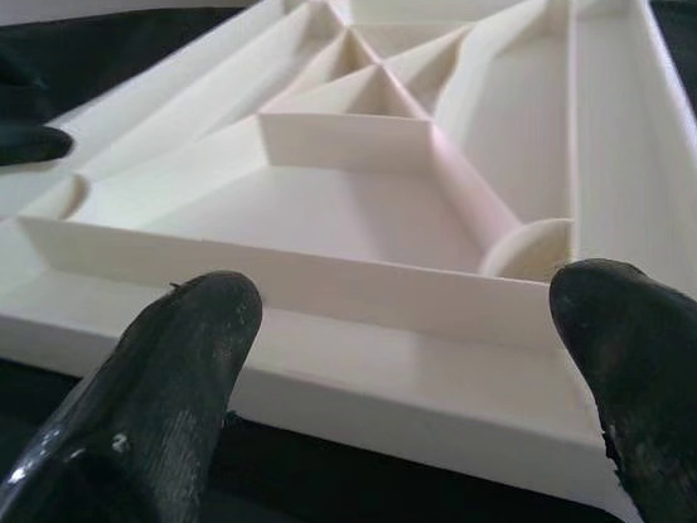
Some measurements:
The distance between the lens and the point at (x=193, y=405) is 7 centimeters.
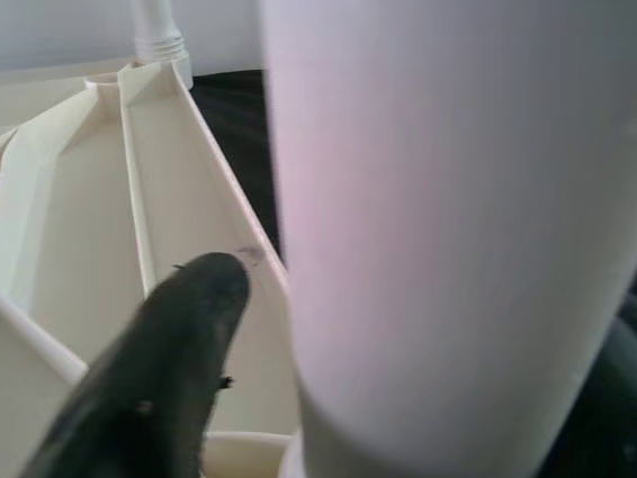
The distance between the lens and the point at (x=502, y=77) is 4 centimeters.
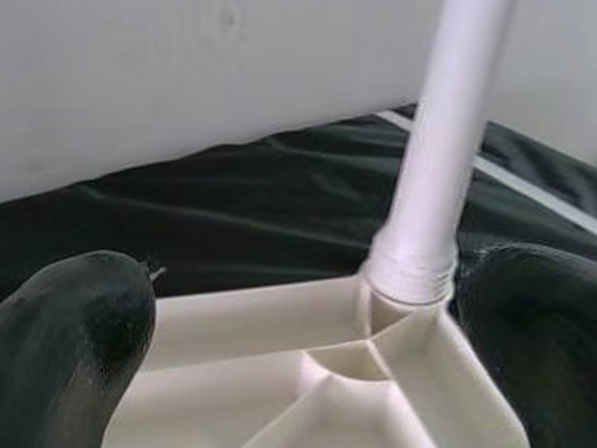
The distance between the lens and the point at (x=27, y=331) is 7 centimeters.
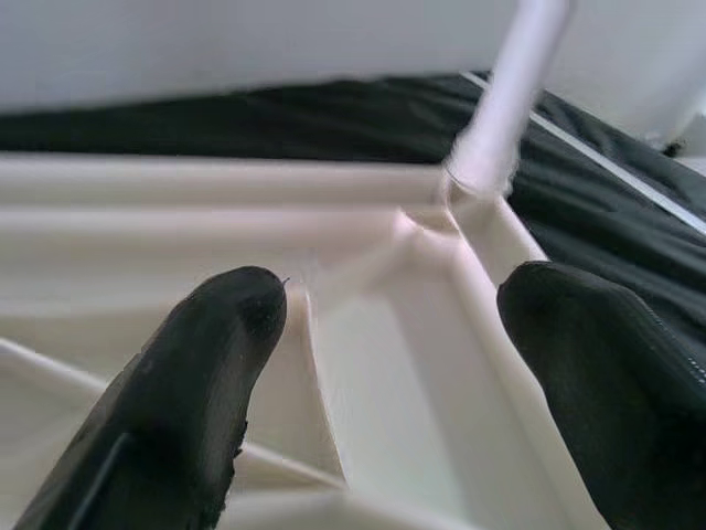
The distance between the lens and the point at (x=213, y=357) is 7 centimeters.
